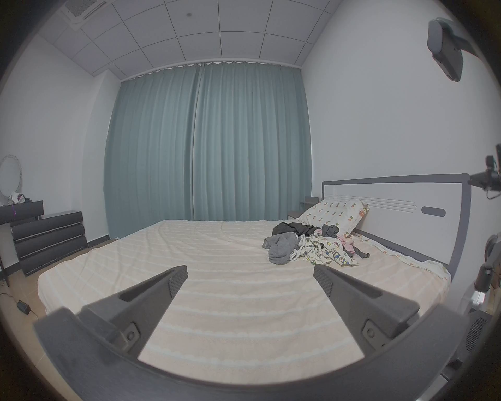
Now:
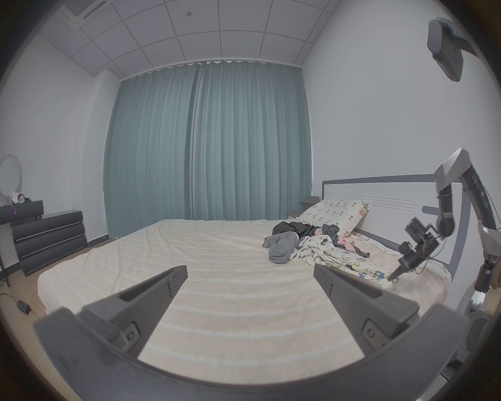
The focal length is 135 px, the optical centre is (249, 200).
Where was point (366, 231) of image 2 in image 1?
[366, 231]
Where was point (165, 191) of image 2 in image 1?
[165, 192]
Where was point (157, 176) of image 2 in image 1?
[157, 177]
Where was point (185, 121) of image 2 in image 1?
[185, 122]
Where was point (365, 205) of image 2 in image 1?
[365, 206]
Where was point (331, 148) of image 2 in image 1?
[331, 149]
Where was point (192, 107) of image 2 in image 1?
[192, 108]
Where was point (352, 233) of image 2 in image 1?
[352, 233]
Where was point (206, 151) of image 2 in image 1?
[206, 152]
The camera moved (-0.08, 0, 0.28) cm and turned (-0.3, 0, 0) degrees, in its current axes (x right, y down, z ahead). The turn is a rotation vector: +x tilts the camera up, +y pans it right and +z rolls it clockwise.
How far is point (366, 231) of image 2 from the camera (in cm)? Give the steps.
In image 1: (366, 231)
Lens distortion: too large to triangulate
Estimated depth ≈ 85.1 cm
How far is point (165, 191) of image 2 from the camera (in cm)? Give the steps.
In image 1: (165, 192)
Lens distortion: too large to triangulate
Estimated depth ≈ 168.7 cm
